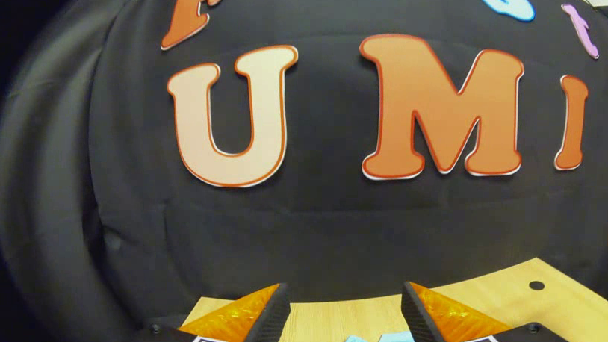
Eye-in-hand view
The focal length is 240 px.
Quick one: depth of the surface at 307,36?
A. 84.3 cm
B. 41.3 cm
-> B
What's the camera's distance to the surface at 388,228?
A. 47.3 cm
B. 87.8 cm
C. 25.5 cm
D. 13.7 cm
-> A
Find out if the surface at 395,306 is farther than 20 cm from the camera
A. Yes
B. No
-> A
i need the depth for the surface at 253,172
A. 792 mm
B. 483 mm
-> B
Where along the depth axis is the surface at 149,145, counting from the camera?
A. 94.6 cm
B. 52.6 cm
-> B
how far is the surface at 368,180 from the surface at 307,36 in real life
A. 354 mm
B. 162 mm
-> A
